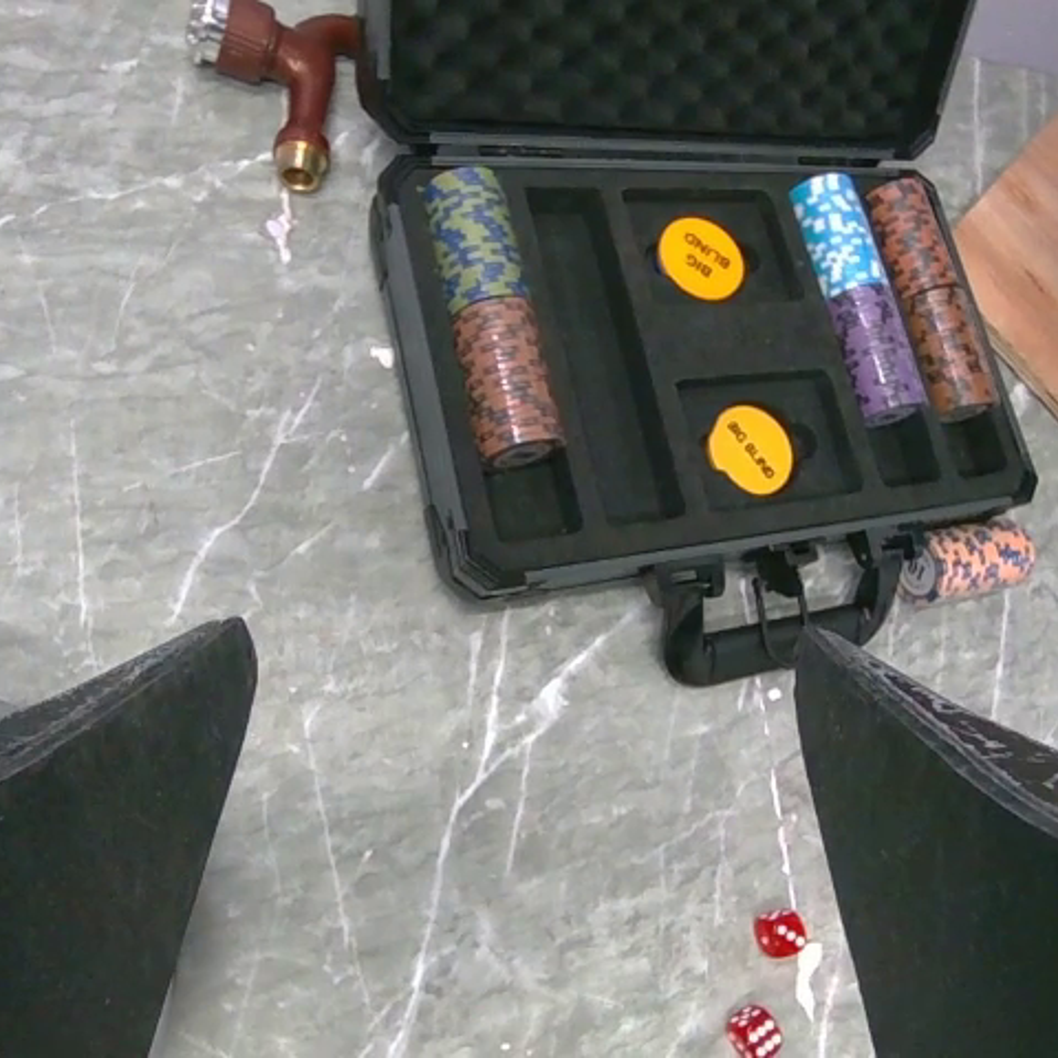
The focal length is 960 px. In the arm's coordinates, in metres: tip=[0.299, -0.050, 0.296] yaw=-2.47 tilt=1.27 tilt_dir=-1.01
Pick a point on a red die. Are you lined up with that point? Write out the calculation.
Red die: at (743, 1015)
Spot straight below the gripper: (310, 797)
Offset right in the picture ≈ 0.203 m
Offset up in the picture ≈ -0.089 m
Picture right, in the arm's axes = (cos(yaw), sin(yaw)) = (cos(-2.47), sin(-2.47)) = (-0.783, -0.622)
Picture up, in the arm's axes = (-sin(yaw), cos(yaw)) = (0.622, -0.783)
Move = offset right · picture right + offset up · picture up = 0.203 · (-0.783, -0.622) + (-0.089) · (0.622, -0.783) = (-0.214, -0.057) m
Target = tip + move = (0.299, -0.050) + (-0.214, -0.057) = (0.085, -0.107) m
Length of the move = √((-0.214)² + (-0.057)²) = 0.221 m
Lined up (within 0.02 m)? 0.221 ≥ 0.02, so no
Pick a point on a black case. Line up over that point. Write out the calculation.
Black case: at (646, 111)
Spot straight below the gripper: (310, 797)
Offset right in the picture ≈ 0.129 m
Offset up in the picture ≈ 0.347 m
Picture right, in the arm's axes = (cos(yaw), sin(yaw)) = (cos(-2.47), sin(-2.47)) = (-0.783, -0.622)
Picture up, in the arm's axes = (-sin(yaw), cos(yaw)) = (0.622, -0.783)
Move = offset right · picture right + offset up · picture up = 0.129 · (-0.783, -0.622) + 0.347 · (0.622, -0.783) = (0.115, -0.352) m
Target = tip + move = (0.299, -0.050) + (0.115, -0.352) = (0.414, -0.402) m
Length of the move = √(0.115² + (-0.352)²) = 0.370 m
Lined up to begin with (within 0.02 m)? 0.370 ≥ 0.02, so no
